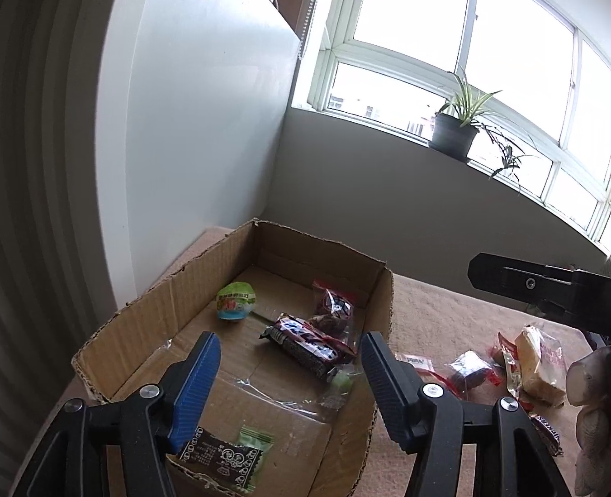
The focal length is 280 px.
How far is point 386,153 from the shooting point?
72.5 cm

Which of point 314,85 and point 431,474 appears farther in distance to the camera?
point 314,85

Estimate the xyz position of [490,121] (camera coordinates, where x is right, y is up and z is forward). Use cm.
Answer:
(108.7, 75.1, 123.5)

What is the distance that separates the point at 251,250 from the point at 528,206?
2.992ft

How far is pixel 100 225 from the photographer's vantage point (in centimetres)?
16.5

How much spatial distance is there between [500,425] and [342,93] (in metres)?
1.58

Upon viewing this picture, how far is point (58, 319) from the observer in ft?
0.78

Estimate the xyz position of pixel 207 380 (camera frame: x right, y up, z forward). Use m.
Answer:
(-0.036, -0.048, 0.089)

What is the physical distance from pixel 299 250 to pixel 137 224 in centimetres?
17.7

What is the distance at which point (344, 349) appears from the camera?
22.7 centimetres

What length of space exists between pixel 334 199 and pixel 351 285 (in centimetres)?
52.9

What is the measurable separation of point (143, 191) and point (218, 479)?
0.24m

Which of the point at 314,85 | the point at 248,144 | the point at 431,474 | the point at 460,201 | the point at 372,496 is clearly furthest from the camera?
the point at 314,85

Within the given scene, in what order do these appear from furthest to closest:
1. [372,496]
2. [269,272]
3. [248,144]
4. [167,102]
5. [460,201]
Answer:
[460,201], [248,144], [269,272], [167,102], [372,496]

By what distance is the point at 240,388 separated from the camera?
0.19 metres

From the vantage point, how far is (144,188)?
0.22 meters

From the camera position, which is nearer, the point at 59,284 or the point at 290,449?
the point at 290,449

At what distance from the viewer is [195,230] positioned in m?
0.38

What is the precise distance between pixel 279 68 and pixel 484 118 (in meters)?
1.36

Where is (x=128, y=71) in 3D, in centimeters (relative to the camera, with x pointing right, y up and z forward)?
(-12.3, 13.0, 13.9)

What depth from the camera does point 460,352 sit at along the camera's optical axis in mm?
283

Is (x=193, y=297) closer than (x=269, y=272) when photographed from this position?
Yes

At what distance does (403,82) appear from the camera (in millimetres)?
1252
